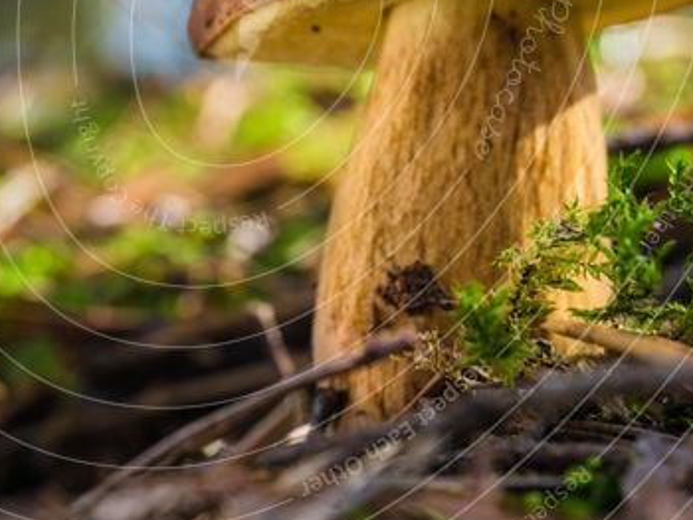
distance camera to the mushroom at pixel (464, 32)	22.3 cm
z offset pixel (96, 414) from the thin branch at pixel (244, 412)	5.4 cm
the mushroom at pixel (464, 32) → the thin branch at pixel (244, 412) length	7.3 cm
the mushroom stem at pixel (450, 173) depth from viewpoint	21.8 cm
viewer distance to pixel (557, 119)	22.3 cm
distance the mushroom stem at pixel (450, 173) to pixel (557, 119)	2.2 cm
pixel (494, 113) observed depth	22.0 cm
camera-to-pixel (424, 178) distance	21.8 cm
